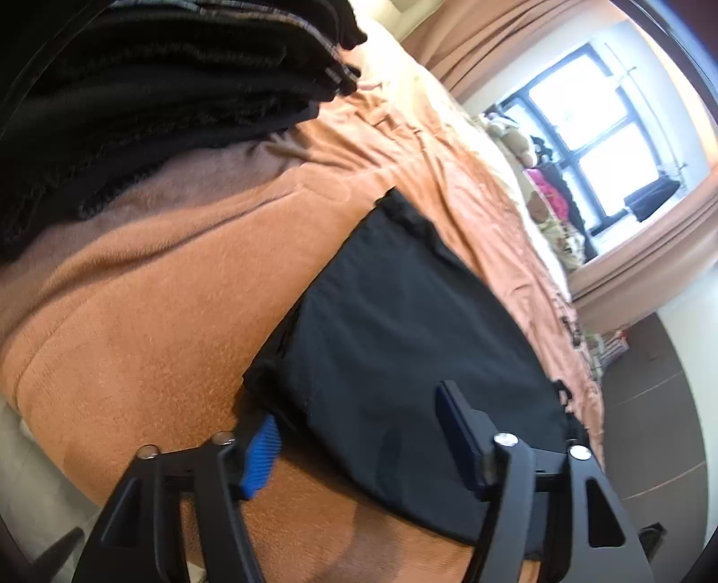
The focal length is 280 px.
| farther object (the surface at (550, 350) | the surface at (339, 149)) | surface at (550, 350) |
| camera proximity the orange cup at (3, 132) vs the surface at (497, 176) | No orange cup visible |
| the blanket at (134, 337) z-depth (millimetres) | 80 |
